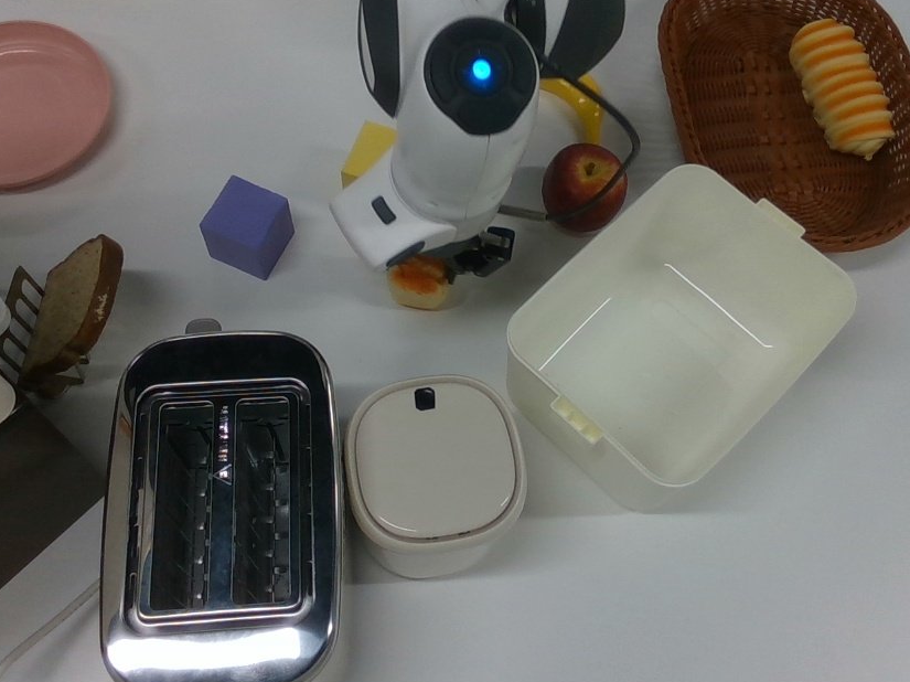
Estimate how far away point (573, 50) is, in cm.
65.7
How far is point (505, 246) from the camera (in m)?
0.822
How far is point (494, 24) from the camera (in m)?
0.581
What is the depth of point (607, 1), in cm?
64.2
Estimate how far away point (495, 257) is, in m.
0.823
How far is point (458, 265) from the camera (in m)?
0.850
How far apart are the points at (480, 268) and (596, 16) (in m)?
0.268
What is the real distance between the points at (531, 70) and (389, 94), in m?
0.104
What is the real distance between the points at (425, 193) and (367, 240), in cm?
6.0
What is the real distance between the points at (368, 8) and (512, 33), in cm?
10.6
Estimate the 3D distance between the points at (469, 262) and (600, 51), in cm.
25.6
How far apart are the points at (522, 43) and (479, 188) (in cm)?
9.8
